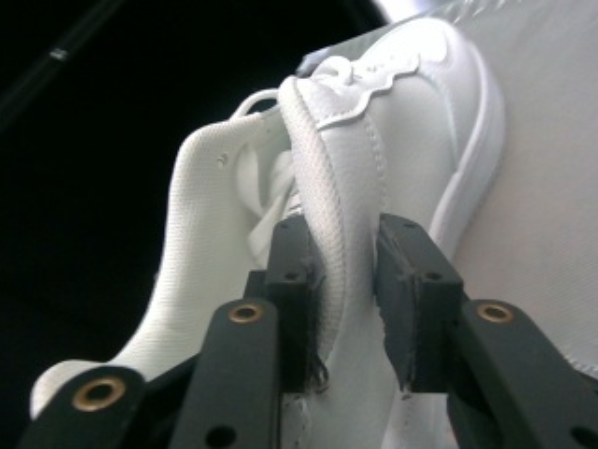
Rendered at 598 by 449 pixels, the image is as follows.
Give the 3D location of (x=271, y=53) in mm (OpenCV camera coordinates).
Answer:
(-91, -579, 1375)

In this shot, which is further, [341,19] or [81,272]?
[341,19]

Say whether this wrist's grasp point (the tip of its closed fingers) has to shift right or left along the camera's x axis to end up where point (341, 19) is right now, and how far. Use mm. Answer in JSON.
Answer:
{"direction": "right", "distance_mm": 121}

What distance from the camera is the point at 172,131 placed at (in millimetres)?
1234

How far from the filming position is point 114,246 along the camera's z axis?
116.5 cm

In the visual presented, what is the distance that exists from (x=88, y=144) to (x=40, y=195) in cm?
17.5

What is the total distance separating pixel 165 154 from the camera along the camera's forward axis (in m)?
1.230

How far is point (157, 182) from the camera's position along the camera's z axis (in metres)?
1.229

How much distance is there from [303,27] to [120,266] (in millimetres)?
931

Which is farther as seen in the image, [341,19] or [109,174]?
[341,19]

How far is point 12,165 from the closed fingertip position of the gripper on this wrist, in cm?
111.6

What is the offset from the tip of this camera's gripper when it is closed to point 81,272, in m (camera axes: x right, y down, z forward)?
(-0.603, 0.123, 1.003)

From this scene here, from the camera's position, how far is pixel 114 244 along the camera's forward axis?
3.820 ft

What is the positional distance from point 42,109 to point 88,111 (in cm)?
10.5

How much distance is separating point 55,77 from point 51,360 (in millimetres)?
727

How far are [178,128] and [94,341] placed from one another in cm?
66.3

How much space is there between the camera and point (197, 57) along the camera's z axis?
1.257 m

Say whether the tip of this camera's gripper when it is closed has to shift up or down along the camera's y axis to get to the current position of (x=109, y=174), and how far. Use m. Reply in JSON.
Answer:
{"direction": "up", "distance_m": 0.143}

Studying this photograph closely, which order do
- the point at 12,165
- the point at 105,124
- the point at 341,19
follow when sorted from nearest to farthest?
the point at 12,165, the point at 105,124, the point at 341,19

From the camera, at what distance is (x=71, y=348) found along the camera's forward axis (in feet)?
3.668

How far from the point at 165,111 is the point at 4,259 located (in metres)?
0.567

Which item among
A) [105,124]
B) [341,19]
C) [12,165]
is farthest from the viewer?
[341,19]

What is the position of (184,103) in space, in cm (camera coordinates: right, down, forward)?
(-34.9, -36.8, 124.6)

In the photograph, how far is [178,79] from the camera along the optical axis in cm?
122.4

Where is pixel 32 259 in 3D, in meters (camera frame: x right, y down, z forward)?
(-0.670, 0.087, 1.035)

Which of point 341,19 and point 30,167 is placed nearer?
point 30,167

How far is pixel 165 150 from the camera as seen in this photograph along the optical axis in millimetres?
1228
